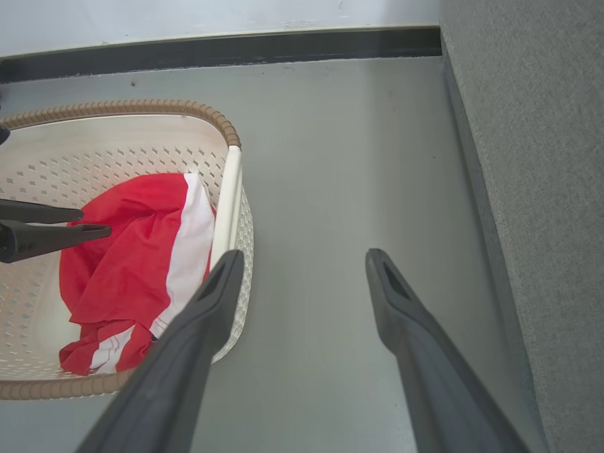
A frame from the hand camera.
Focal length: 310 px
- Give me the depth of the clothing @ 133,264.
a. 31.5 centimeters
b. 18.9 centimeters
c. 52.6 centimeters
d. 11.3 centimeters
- a
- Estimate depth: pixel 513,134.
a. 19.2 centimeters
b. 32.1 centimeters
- a
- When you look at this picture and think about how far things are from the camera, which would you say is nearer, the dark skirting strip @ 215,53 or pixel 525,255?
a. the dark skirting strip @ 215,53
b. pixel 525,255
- b
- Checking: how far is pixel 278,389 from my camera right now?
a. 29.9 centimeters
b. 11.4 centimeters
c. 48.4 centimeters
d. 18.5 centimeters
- a
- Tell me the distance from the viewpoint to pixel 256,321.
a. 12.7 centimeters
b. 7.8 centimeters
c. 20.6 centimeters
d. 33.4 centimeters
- d
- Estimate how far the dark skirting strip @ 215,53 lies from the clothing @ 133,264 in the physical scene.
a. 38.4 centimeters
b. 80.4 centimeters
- a
